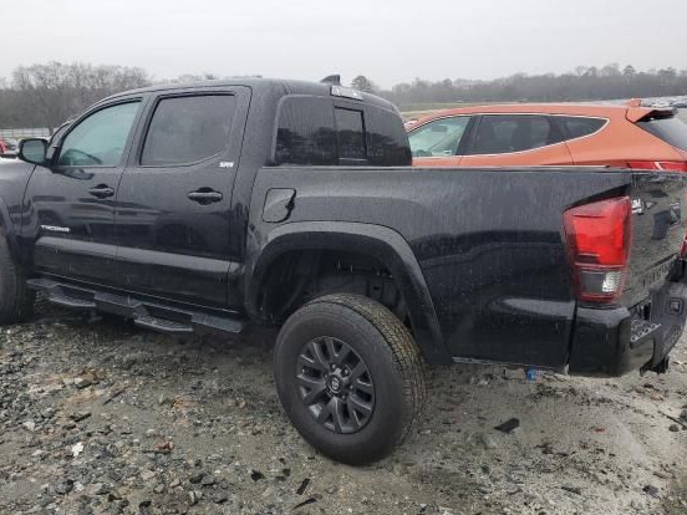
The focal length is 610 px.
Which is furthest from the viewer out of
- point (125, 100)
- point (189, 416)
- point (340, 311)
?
point (125, 100)

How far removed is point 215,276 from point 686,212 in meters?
2.48

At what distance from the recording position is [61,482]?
2.77 meters

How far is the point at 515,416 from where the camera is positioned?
11.5 ft

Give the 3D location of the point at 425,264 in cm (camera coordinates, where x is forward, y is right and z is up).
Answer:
(267, 36, -3)

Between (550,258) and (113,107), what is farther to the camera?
(113,107)

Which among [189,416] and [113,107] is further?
[113,107]

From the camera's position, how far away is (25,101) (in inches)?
2137

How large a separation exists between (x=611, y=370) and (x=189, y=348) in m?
2.97

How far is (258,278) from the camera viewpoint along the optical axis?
3173 millimetres

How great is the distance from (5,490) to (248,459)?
3.57 ft

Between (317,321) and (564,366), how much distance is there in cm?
110

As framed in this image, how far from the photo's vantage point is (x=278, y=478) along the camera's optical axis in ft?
9.33

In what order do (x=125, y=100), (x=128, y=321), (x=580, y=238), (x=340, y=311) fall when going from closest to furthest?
(x=580, y=238) < (x=340, y=311) < (x=125, y=100) < (x=128, y=321)

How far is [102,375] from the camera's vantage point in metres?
3.97

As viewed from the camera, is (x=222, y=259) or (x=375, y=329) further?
(x=222, y=259)

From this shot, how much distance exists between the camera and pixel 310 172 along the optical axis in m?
3.06

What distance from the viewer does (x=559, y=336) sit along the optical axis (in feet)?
8.01

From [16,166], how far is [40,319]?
4.18 ft

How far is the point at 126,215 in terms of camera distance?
12.3 ft

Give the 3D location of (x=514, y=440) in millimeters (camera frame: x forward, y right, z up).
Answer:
(3228, 902, -968)

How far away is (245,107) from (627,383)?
2899 mm

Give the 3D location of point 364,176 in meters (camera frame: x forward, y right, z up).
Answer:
(2.88, 0.10, 0.38)
